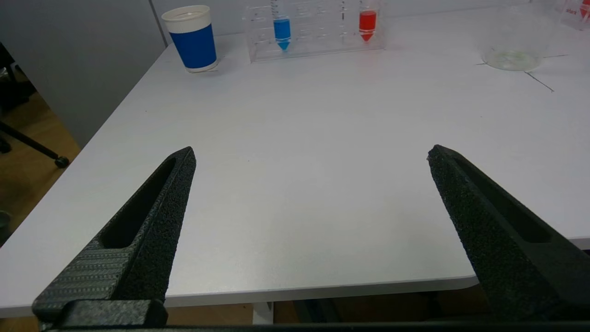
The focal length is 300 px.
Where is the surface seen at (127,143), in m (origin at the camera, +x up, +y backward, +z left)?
(0.026, -0.378, 0.210)

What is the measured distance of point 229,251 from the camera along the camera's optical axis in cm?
24.4

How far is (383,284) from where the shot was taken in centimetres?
21.2

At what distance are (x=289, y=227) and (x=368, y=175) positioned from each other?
96 mm

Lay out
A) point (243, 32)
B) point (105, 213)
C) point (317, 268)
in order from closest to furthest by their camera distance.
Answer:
point (317, 268), point (105, 213), point (243, 32)

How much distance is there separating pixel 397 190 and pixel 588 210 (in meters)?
0.147

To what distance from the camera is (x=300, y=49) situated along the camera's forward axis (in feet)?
1.735

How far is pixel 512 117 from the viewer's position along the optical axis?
33.7 cm

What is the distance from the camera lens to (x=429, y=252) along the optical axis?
0.224m

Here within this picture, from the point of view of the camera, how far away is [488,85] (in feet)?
1.289

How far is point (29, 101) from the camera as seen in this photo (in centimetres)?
224.6

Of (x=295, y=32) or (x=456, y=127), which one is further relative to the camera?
(x=295, y=32)

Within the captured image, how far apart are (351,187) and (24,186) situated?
1992 mm

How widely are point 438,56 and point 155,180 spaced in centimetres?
50.4

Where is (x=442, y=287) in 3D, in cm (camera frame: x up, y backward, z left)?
(-8.9, -21.3, -10.8)

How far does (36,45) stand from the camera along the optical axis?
0.758m

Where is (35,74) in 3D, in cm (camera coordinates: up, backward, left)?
(24.8, -81.7, 71.2)

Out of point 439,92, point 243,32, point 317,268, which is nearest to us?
point 317,268

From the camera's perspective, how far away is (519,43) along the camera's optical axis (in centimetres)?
41.6

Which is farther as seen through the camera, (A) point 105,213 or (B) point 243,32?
(B) point 243,32

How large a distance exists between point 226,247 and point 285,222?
5.3 cm

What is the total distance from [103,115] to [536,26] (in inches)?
41.40

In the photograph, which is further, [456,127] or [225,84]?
[225,84]
